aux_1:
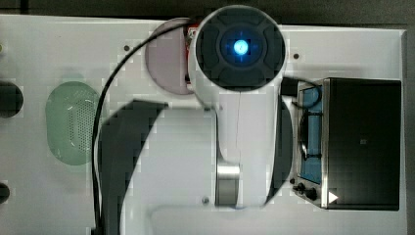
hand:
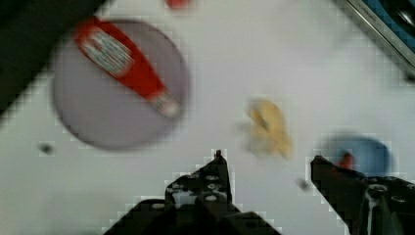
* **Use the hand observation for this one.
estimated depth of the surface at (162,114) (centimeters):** 55.6
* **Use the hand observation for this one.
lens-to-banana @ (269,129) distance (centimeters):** 56.7
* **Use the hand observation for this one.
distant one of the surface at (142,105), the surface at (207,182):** surface at (142,105)
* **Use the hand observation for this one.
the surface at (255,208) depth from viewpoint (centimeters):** 56.2
